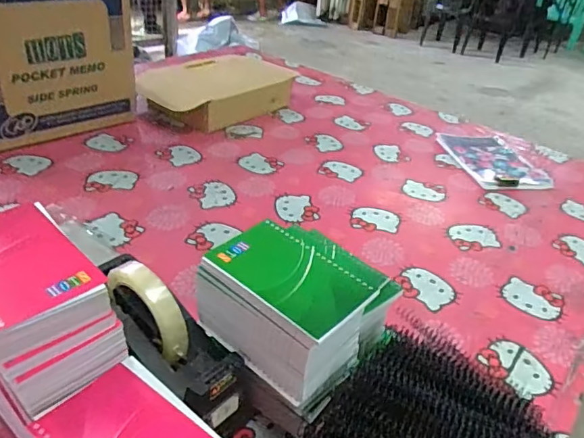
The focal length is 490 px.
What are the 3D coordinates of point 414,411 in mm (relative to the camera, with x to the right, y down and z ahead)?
(117, 184, 473)

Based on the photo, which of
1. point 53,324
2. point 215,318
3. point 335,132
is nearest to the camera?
point 53,324

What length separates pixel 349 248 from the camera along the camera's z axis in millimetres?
748

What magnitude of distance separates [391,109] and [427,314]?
2.418 ft

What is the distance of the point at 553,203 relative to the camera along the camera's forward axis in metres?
0.912

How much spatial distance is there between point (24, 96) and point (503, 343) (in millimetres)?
847

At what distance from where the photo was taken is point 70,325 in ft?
1.189

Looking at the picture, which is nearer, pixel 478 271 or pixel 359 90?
pixel 478 271

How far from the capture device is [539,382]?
569mm

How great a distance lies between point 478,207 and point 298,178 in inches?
12.81

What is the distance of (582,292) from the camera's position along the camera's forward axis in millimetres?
705

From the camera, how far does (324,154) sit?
3.257ft

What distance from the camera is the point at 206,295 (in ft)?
1.477

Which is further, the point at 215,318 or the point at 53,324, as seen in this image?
the point at 215,318

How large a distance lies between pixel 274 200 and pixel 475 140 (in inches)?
20.99

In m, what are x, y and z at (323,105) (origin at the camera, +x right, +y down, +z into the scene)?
(0.077, -0.279, 1.219)

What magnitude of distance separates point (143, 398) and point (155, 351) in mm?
79

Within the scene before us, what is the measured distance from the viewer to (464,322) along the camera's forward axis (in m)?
0.636

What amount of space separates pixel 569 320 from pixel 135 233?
1.995 ft

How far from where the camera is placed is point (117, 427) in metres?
0.360

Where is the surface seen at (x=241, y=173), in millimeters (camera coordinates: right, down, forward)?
(-91, -83, 898)

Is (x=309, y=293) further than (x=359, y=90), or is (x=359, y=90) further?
(x=359, y=90)

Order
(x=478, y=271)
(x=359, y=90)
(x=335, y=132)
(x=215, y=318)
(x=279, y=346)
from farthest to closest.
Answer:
1. (x=359, y=90)
2. (x=335, y=132)
3. (x=478, y=271)
4. (x=215, y=318)
5. (x=279, y=346)
